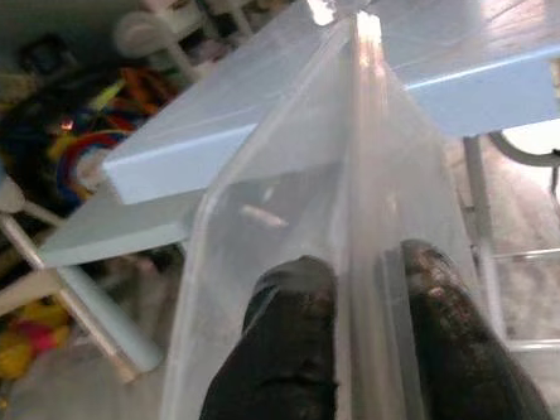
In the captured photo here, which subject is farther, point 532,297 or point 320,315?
point 532,297

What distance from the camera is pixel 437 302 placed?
0.07 metres

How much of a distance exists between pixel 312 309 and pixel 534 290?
1070mm

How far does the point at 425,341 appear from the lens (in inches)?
2.59

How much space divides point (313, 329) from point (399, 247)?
27mm

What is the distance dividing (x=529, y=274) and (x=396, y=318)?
109.1 centimetres

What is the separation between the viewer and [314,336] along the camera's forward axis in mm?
65

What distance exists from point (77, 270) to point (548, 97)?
124.0 centimetres

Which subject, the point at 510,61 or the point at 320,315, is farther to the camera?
the point at 510,61

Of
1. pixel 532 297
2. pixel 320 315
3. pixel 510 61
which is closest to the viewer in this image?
pixel 320 315

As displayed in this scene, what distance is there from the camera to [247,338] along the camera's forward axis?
6.9cm

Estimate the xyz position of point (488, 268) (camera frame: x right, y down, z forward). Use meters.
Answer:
(0.337, 0.093, 0.790)

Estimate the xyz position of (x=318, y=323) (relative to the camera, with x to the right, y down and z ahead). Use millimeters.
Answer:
(5, 15, 67)

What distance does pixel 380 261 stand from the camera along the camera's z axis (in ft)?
0.27

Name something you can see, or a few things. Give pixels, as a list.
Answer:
- clear plastic bin [293, 182]

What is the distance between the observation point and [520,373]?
0.06 metres

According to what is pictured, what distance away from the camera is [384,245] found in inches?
3.37

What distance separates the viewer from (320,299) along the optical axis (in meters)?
0.07
